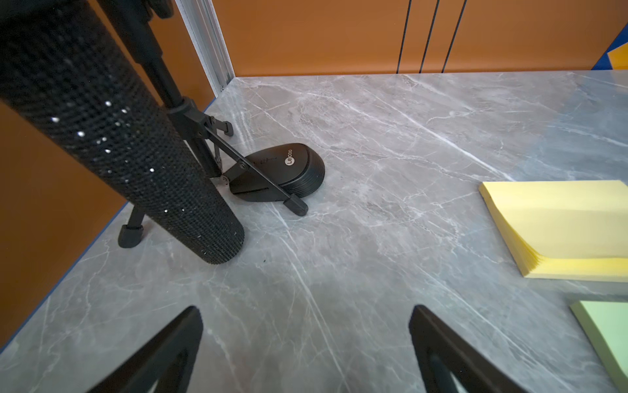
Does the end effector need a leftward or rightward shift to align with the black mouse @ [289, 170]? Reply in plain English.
The answer is left.
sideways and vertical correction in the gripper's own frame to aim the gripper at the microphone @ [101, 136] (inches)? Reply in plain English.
Move the gripper 3.1 inches to the left and 2.7 inches up.
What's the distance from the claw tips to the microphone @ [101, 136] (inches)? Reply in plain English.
About 4.2 inches straight-line.
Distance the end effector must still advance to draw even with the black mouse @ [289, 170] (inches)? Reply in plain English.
Roughly 5.0 inches ahead of the tips.
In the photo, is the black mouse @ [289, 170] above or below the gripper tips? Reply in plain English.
The black mouse @ [289, 170] appears above the gripper tips in the photo.
